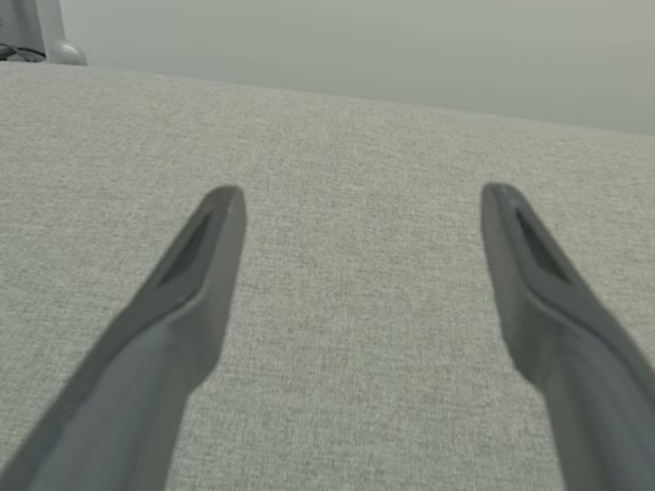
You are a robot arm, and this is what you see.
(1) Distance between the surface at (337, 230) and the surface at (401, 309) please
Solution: 5.4 cm.
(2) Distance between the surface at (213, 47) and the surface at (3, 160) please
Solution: 37.9 cm.
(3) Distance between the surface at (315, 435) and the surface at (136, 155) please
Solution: 18.9 cm.
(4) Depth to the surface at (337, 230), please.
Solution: 28.9 cm.
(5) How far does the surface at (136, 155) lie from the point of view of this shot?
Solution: 32.5 cm.
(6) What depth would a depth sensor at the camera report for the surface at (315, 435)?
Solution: 21.4 cm.
